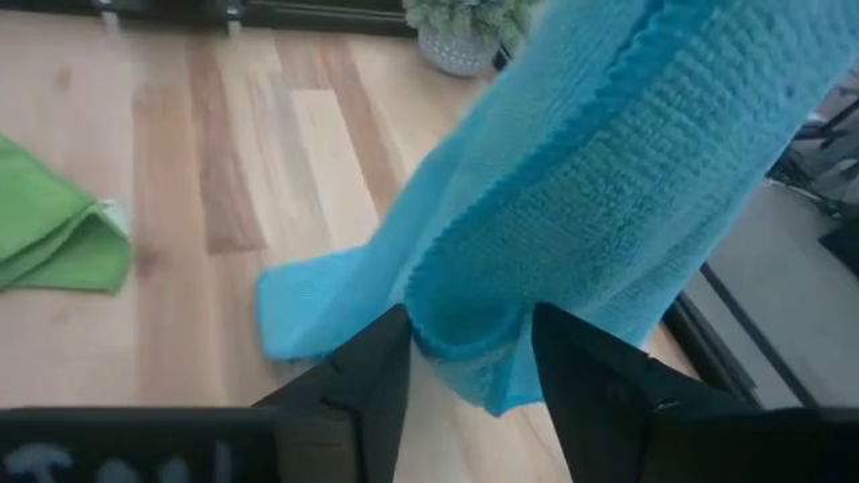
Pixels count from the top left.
If air were blown at the blue towel located at x=568, y=205 from the photo's middle outward, which way would the blue towel located at x=568, y=205 be pushed, right or left?
Answer:
Right.
If this photo were printed as a transparency, would the green towel located at x=63, y=240 appear on the right or left when viewed face-down?
Answer:
Right.
